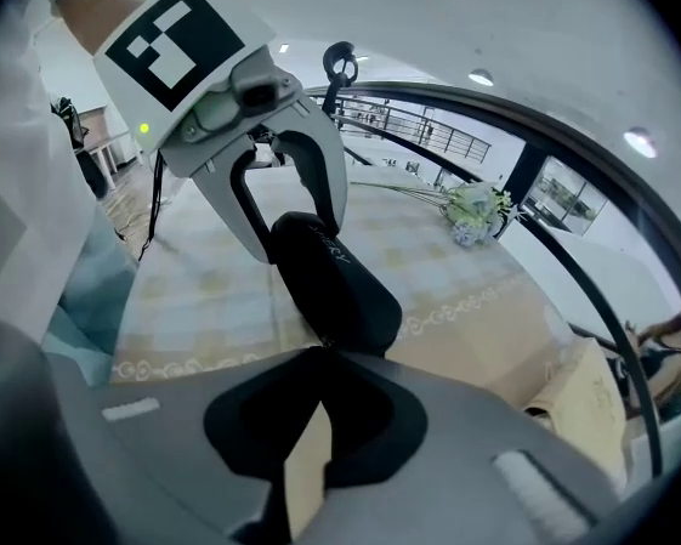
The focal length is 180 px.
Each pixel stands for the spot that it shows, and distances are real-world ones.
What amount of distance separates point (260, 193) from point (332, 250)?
0.246m

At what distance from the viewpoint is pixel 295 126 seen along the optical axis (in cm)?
9.9

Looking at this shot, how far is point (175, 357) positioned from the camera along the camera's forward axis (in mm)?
110

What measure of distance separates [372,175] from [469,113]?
35.1cm

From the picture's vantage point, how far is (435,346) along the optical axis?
6.25 inches

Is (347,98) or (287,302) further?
(347,98)

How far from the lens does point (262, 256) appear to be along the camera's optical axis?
0.447ft

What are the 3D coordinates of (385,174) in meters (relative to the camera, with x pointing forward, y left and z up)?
(0.430, -0.119, 0.252)

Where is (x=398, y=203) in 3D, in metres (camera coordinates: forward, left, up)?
(0.331, -0.114, 0.132)

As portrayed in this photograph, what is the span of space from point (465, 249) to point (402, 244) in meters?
0.119

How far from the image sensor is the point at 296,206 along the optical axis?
275mm

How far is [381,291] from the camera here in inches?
5.27

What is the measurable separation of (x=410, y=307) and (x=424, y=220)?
0.193 m

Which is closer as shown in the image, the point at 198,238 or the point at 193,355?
the point at 193,355

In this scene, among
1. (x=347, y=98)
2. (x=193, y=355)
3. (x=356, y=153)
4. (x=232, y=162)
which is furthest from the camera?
(x=347, y=98)

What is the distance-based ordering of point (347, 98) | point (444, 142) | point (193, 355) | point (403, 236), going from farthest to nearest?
point (444, 142), point (347, 98), point (403, 236), point (193, 355)

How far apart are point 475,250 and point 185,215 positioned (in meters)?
0.479

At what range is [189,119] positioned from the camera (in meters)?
0.063

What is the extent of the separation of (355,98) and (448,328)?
519.6cm

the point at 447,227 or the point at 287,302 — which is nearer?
the point at 287,302

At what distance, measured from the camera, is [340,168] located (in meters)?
0.125

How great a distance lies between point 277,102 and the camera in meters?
0.080

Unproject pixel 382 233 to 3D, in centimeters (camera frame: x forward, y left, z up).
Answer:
(26.0, -6.2, 5.6)
